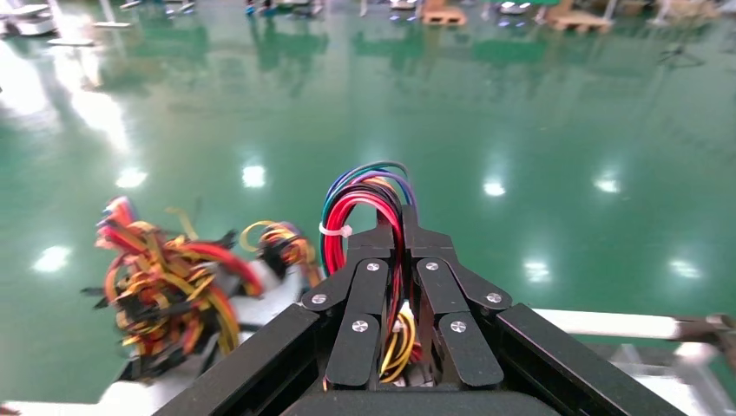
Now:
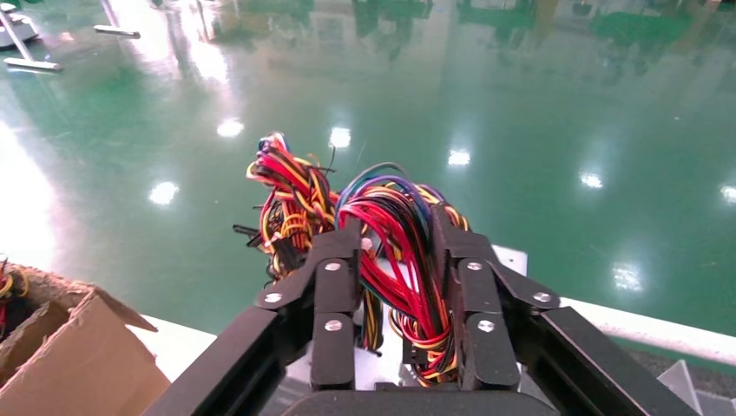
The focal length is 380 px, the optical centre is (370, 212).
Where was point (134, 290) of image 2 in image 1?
[19, 379]
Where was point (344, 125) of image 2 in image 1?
[254, 163]
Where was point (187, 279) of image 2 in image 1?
[89, 352]
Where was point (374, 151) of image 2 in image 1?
[286, 186]
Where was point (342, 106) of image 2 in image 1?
[250, 144]
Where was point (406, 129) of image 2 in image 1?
[316, 161]
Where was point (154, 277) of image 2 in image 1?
[44, 358]
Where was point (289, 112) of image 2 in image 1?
[193, 156]
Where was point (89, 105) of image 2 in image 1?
out of view
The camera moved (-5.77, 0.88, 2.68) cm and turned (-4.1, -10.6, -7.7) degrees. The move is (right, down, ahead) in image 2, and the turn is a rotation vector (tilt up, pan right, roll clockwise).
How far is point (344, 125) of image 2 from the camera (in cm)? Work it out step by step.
In image 1: (254, 163)
Lens distortion: small
With the camera's turn undone = (254, 163) rotated by (4.1, 10.6, 7.7) degrees = (336, 127)
Parallax in x = 336 - 344 = -8 px, too small to triangulate
Depth: about 209.6 cm
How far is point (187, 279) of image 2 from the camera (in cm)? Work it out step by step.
In image 1: (89, 352)
Lens distortion: small
With the camera's turn undone = (89, 352) rotated by (4.1, 10.6, 7.7) degrees = (178, 279)
Parallax in x = 178 - 187 = -9 px, too small to triangulate
Depth: about 140.4 cm
